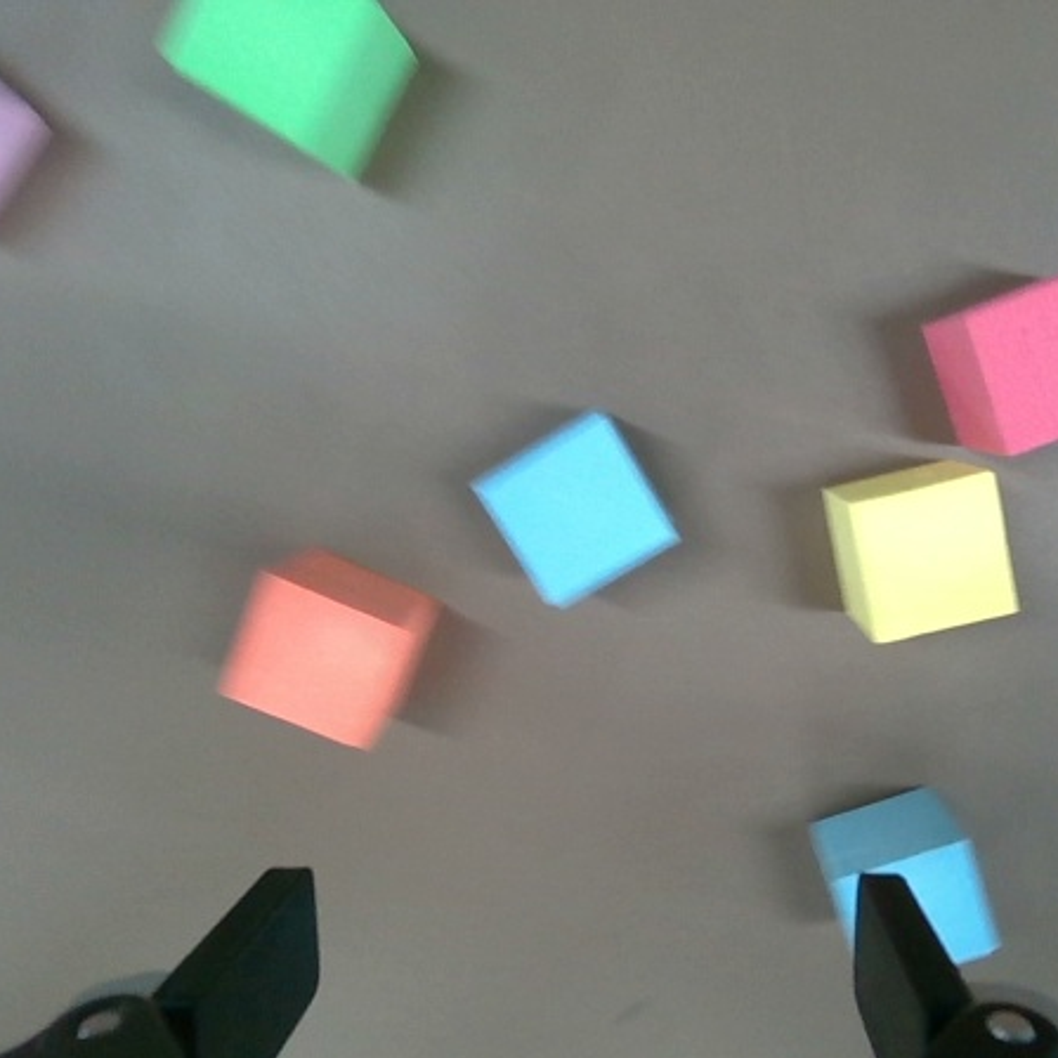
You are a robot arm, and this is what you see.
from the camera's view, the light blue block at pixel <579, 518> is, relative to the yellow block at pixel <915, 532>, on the left.
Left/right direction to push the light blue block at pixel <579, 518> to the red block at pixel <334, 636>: left.
